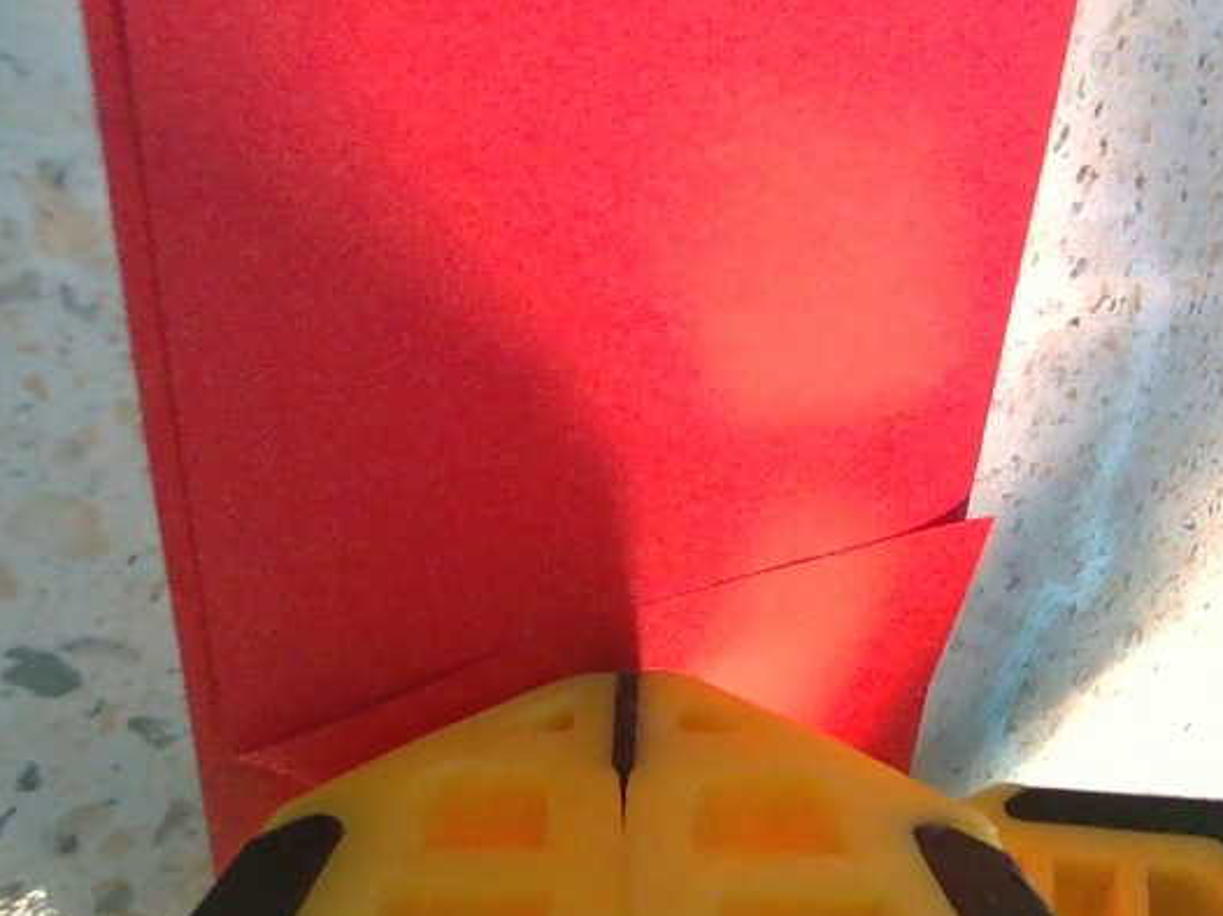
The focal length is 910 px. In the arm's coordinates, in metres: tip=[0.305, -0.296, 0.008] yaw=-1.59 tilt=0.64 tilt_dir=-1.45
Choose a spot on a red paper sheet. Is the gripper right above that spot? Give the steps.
Red paper sheet: pixel (573, 180)
Spot straight below the gripper: (615, 711)
Error right in the picture ≈ -0.004 m
Error up in the picture ≈ 0.055 m
Picture right, in the arm's axes = (cos(yaw), sin(yaw)) = (cos(-1.59), sin(-1.59)) = (-0.019, -1.000)
Picture up, in the arm's axes = (-sin(yaw), cos(yaw)) = (1.000, -0.019)
Move = error right · picture right + error up · picture up = -0.004 · (-0.019, -1.000) + 0.055 · (1.000, -0.019) = (0.055, 0.003) m
New position = tip + move = (0.305, -0.296) + (0.055, 0.003) = (0.360, -0.293) m
Length of the move = √(0.055² + 0.003²) = 0.055 m
Lined up (within 0.02 m)? 0.055 ≥ 0.02, so no
